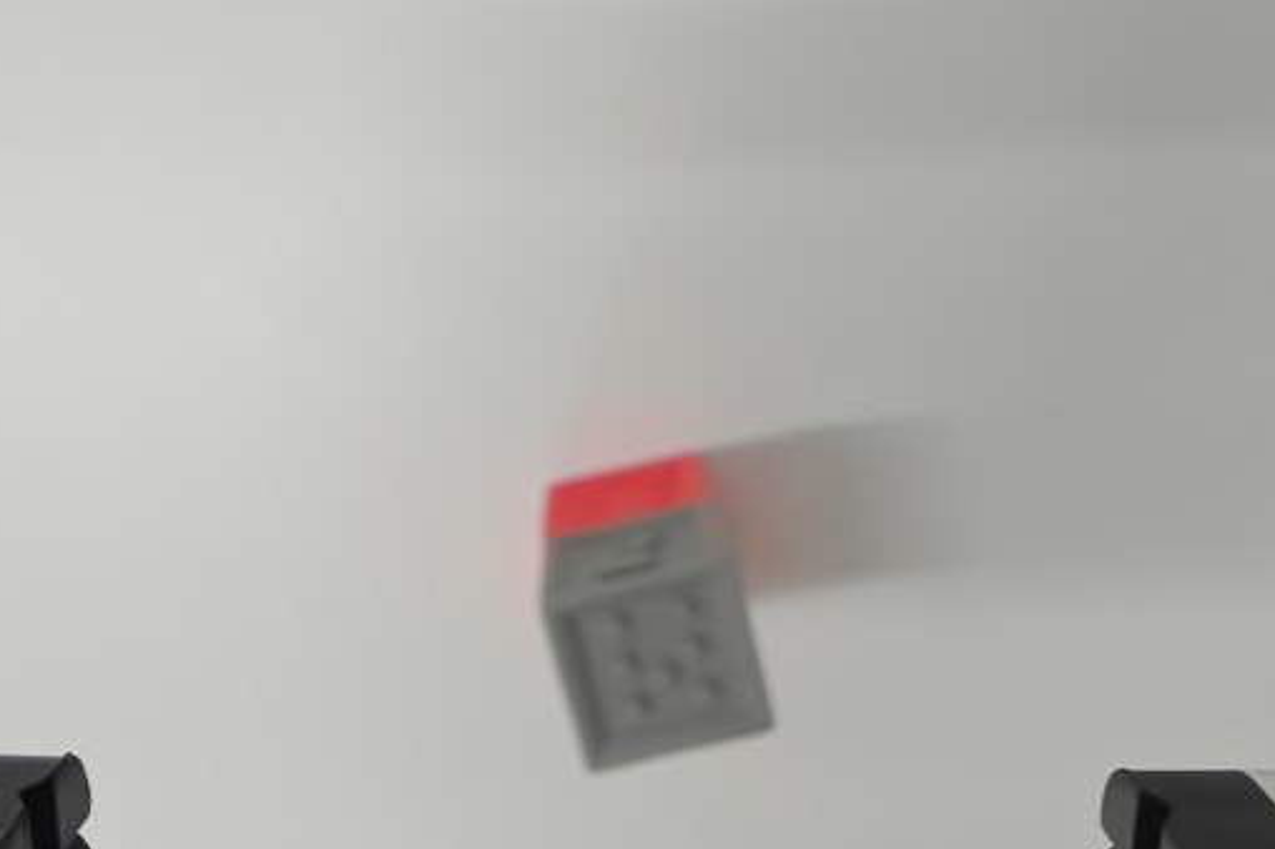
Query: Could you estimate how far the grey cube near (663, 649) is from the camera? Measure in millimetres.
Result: 350 mm
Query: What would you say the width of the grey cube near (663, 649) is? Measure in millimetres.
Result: 52 mm
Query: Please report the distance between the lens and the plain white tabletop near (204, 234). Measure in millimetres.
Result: 420 mm
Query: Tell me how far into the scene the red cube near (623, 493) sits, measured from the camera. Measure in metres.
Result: 0.419 m
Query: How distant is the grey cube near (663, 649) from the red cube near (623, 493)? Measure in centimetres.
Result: 8.0 cm
